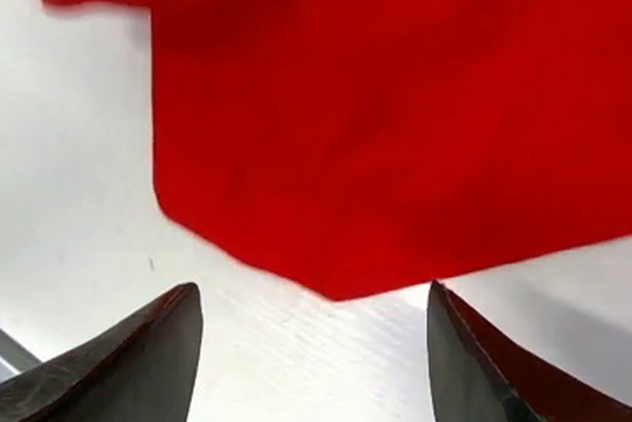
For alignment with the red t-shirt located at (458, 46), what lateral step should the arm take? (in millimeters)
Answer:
40 mm right
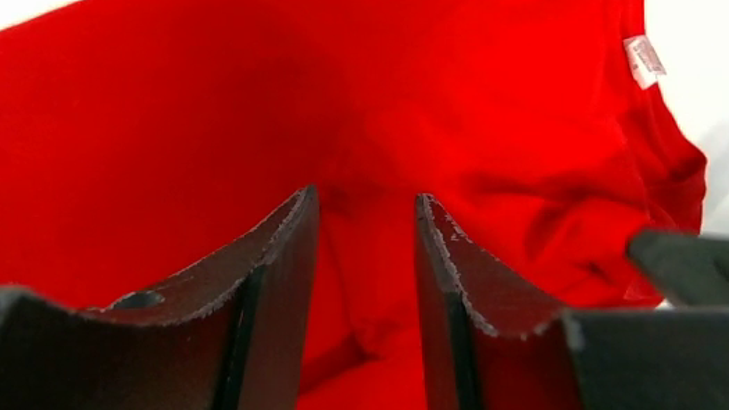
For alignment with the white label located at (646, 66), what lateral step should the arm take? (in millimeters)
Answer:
147 mm right
